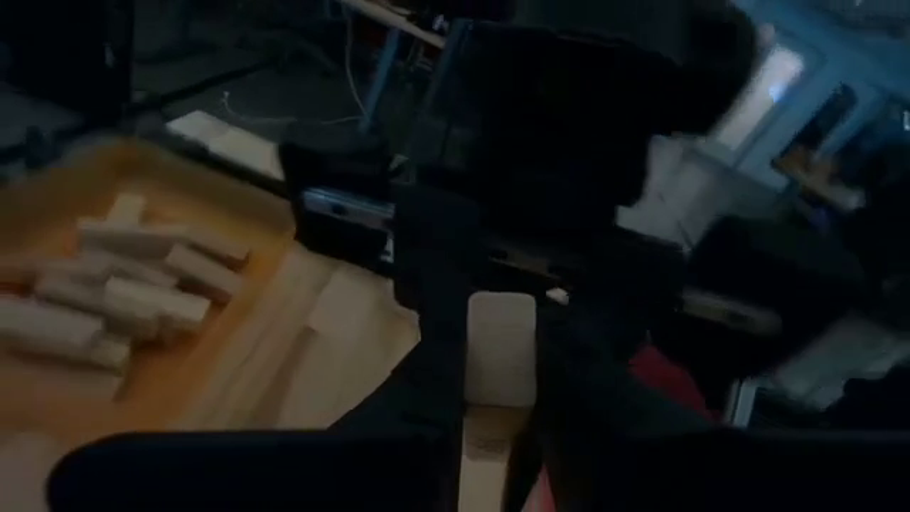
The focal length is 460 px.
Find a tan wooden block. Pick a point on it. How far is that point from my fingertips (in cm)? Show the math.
Where the fingertips would meet: pixel (500, 340), depth ≈ 11.0 cm
Tan wooden block: pixel (194, 265), depth ≈ 38.9 cm
Ahead = object depth - fingertip depth = 38.9 - 11.0 = 27.9 cm
Right of the fingertips ≈ -23.5 cm
Down from the fingertips ≈ -1.4 cm
Distance = sqrt(ahead^2 + right^2 + down^2) = sqrt(27.9^2 + (-23.5)^2 + (-1.4)^2) = 36.5 cm
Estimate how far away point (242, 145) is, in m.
0.623
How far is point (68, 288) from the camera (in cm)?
31.6
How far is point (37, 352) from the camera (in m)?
0.293
